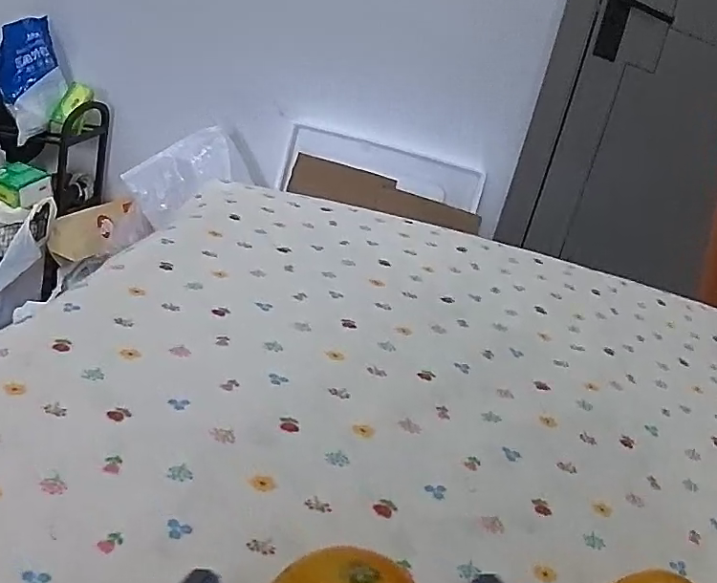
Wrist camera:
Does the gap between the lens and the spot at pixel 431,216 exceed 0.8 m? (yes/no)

yes

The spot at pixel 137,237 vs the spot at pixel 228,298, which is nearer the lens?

the spot at pixel 228,298

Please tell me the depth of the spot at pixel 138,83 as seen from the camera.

1.68 m

